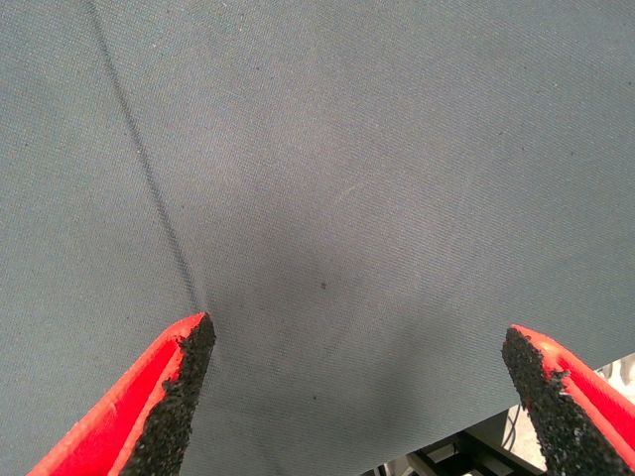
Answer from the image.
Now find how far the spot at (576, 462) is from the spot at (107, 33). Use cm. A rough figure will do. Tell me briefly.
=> It's about 17 cm.
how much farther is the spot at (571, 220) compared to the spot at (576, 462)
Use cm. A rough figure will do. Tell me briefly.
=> Approximately 11 cm.
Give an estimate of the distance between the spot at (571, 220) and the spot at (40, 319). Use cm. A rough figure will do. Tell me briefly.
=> Straight line: 22 cm.
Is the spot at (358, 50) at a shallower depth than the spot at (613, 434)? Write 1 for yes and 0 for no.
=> 0
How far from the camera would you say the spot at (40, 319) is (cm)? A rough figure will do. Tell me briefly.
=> Estimated at 13 cm.
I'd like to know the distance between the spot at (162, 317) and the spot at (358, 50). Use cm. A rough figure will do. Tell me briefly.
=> ~13 cm
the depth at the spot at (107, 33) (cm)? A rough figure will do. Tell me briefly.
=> It's roughly 13 cm from the lens.
